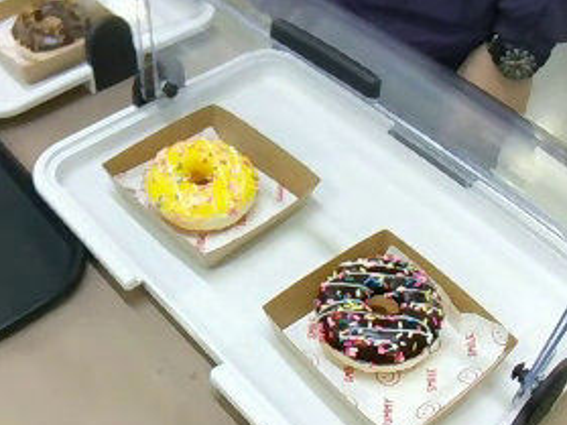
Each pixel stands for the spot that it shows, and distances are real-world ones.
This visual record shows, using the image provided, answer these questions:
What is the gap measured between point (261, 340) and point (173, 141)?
0.728ft

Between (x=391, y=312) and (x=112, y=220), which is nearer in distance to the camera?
(x=391, y=312)

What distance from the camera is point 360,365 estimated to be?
0.501m

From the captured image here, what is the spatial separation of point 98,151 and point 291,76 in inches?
8.79

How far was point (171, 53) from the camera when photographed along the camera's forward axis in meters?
0.665

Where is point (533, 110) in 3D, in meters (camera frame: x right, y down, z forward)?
(0.790, -0.321, 2.212)

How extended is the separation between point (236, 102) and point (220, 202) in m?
0.175

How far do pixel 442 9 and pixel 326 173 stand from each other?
27.1 cm

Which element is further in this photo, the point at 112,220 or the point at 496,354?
the point at 112,220

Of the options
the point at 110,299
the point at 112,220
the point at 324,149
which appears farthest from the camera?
the point at 324,149

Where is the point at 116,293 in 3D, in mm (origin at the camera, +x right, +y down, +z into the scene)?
(-131, 64, 566)

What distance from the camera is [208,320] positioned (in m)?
0.539

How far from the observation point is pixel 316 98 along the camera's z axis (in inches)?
29.14

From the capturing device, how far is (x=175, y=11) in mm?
660

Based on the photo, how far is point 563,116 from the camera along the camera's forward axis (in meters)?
2.199

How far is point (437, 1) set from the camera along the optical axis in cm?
78.6

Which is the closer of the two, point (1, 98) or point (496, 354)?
point (496, 354)

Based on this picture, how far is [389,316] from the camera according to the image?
514 millimetres

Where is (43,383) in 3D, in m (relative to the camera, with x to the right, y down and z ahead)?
(-0.174, 0.125, 0.505)

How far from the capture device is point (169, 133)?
2.156 feet

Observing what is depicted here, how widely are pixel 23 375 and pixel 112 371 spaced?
6.8 cm

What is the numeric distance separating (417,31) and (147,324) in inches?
18.78

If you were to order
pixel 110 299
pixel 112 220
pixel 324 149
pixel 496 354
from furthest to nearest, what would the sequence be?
pixel 324 149, pixel 112 220, pixel 110 299, pixel 496 354
